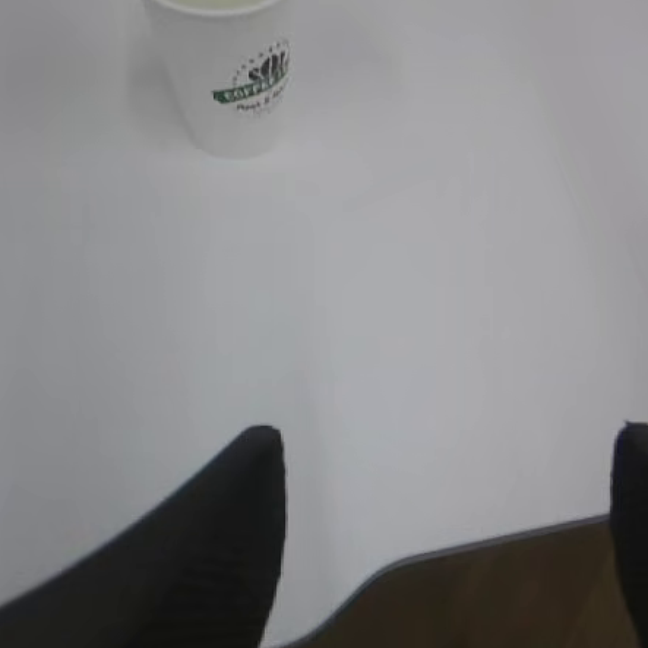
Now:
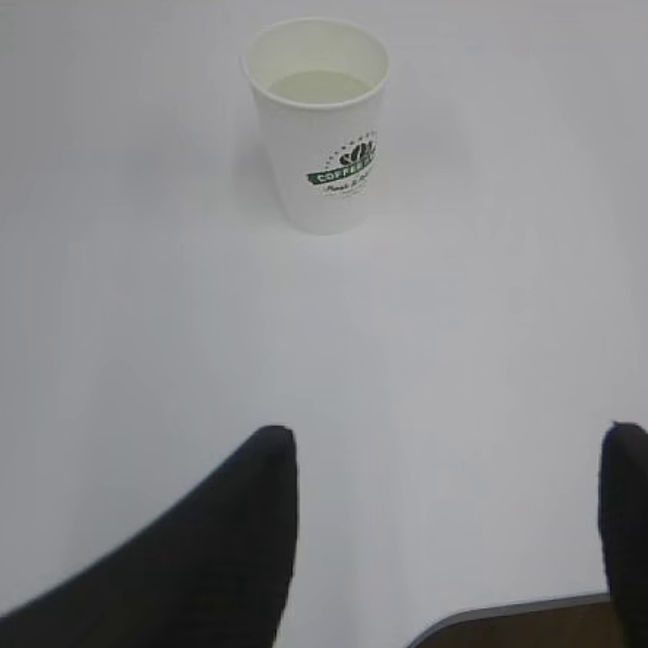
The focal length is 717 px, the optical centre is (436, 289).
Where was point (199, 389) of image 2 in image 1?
[108, 340]
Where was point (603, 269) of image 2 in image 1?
[541, 188]
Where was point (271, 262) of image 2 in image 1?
[179, 192]
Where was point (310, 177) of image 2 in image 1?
[217, 95]
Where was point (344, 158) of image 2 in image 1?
[253, 73]
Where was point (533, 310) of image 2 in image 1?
[469, 235]
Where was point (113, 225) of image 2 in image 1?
out of view
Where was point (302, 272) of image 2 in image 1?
[215, 203]
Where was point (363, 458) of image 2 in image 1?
[296, 404]
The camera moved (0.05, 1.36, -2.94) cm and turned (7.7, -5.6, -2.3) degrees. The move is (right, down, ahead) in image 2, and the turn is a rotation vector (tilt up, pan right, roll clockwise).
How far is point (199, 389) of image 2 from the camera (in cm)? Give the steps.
Same point in image 1: (108, 340)
Lens distortion: small
Corrected for the turn = (108, 340) rotated by (-7.7, 5.6, 2.3) degrees = (181, 423)
Shift in y = 423 − 389 = 34 px
Pixels from centre = 423 − 289 = 134 px
Depth = (focal length × move down − pixels from centre × move ahead) / shift = (717 × 1.36 − 134 × (-2.94)) / 34 = (975.12 − (-393.96)) / 34 = 1369.08 / 34 = 40.3 cm
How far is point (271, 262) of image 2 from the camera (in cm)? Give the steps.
Same point in image 1: (179, 192)
Lens distortion: small
Corrected for the turn = (179, 192) rotated by (-7.7, 5.6, 2.3) degrees = (260, 282)
Shift in y = 282 − 262 = 20 px
Pixels from centre = 282 − 289 = -7 px
Depth = (focal length × move down − pixels from centre × move ahead) / shift = (717 × 1.36 − (-7) × (-2.94)) / 20 = (975.12 − 20.58) / 20 = 954.54 / 20 = 47.7 cm
